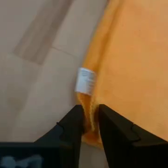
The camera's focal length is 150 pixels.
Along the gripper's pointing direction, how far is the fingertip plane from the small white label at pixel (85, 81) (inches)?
0.7
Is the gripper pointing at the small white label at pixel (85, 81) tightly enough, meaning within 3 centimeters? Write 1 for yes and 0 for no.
1
